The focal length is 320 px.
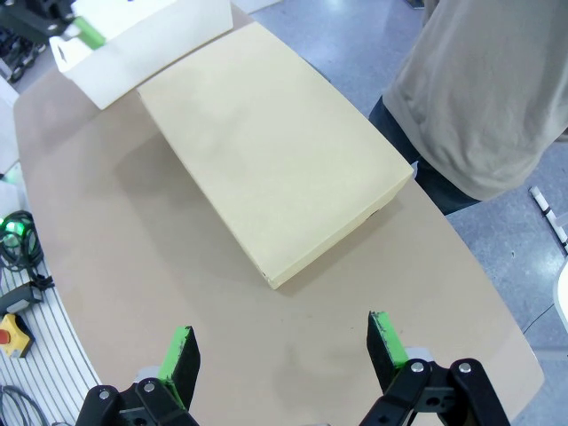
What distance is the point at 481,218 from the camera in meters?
1.362

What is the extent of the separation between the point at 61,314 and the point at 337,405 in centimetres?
59.7

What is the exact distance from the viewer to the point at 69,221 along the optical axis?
49.1 cm

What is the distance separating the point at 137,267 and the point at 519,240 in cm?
166.4

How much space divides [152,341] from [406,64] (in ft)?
2.217

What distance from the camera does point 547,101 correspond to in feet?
1.051

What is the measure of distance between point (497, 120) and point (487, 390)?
481mm

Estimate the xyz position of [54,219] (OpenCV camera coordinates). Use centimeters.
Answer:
(-42.5, -0.5, 49.4)

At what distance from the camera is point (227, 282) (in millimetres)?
453

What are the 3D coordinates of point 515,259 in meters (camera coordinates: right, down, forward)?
(1.151, 0.185, 1.298)

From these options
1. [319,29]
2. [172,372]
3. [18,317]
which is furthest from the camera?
[319,29]

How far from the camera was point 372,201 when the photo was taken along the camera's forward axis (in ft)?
1.152

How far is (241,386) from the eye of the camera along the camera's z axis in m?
0.410

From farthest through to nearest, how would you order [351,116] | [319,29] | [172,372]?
[319,29], [351,116], [172,372]

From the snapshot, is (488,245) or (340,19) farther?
(340,19)

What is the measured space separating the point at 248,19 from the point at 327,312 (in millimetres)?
605

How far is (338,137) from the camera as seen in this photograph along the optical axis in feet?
1.237

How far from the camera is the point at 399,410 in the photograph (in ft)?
0.243

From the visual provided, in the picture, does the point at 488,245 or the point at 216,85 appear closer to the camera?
the point at 216,85

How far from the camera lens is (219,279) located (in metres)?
0.454

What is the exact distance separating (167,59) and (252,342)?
543mm

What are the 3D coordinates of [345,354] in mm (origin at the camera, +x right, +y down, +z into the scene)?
(87, 184, 417)

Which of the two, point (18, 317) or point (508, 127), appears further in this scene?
point (18, 317)
